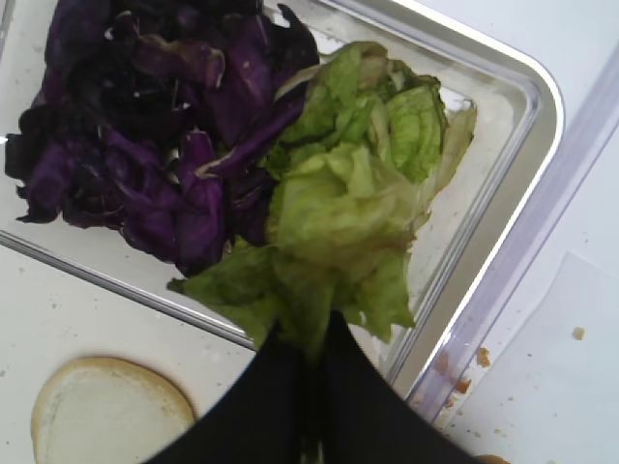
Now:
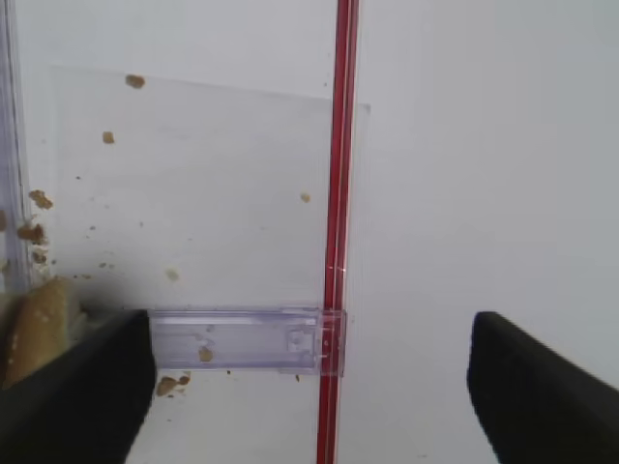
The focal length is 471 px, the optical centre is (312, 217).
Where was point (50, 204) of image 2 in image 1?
[487, 364]
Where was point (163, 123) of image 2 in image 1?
out of view
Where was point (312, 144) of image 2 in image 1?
out of view
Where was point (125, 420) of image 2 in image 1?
on the gripper
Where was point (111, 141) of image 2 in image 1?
[579, 338]
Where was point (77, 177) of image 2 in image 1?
[529, 354]
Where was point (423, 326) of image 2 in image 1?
out of view
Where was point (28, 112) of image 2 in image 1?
[523, 283]
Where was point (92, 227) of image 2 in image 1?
[510, 398]
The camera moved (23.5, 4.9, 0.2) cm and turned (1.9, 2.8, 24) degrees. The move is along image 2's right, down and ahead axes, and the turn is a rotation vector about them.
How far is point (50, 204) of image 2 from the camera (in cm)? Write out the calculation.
Match in image 1: (487, 364)
Lens distortion: small
Without the rotation = (487, 364) rotated by (-1.9, -2.8, -24) degrees = (510, 299)
Disparity in x = 510 - 50 = 460 px
Pixels from centre = 510 - 312 = 198 px
Depth = (focal length * move right - pixels from centre * move ahead) / disparity = (471 * 23.5 - 198 * 0.2) / 460 = (11068.5 - 39.6) / 460 = 11028.9 / 460 = 24.0 cm
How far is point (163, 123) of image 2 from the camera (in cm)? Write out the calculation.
Match in image 1: out of view, so can't triangulate
Estimated depth ~ 23.8 cm
